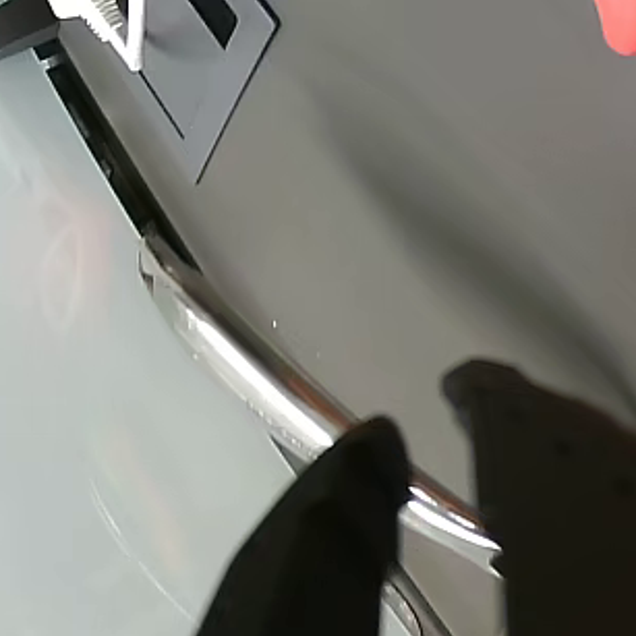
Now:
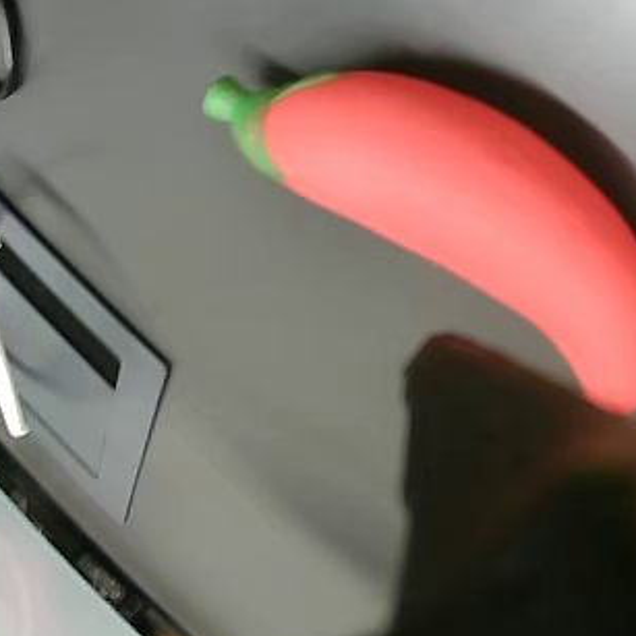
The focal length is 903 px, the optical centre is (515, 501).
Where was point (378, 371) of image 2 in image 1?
[448, 24]
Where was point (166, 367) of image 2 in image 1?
[275, 24]
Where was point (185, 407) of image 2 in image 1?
[281, 61]
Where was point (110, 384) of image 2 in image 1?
[221, 42]
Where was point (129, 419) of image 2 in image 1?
[229, 76]
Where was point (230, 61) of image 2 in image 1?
out of view
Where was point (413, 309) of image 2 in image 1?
out of view
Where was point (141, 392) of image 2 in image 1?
[247, 49]
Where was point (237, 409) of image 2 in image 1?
[325, 60]
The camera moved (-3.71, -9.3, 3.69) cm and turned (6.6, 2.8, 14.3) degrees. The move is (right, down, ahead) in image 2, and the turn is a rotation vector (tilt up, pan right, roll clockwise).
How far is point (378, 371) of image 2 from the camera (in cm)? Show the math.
In image 1: (448, 24)
Lens distortion: too large to triangulate
Depth ≈ 28.3 cm
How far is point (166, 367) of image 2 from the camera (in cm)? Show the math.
In image 1: (275, 24)
Lens distortion: too large to triangulate
Depth ≈ 34.1 cm
